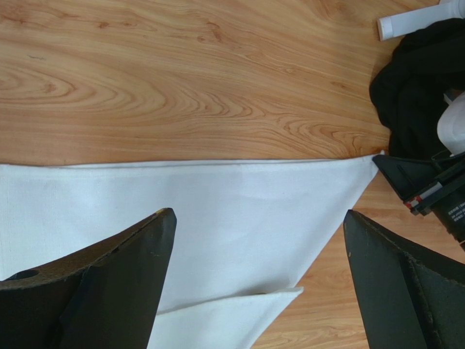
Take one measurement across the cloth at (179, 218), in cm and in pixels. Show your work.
Real span ≈ 17.1 cm
Endpoints: (178, 161), (182, 308)
Span in the image = √((182 - 178)² + (308 - 161)²) = 147 px
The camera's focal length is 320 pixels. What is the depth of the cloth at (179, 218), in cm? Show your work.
Depth = focal length × real span / span in the image = 320 × 17.1 / 147 = 37.2 cm
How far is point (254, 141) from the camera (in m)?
0.386
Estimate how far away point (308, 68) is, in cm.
41.1
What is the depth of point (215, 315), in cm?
38.4
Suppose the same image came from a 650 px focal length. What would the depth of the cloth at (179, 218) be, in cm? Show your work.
Depth = focal length × real span / span in the image = 650 × 17.1 / 147 = 75.6 cm
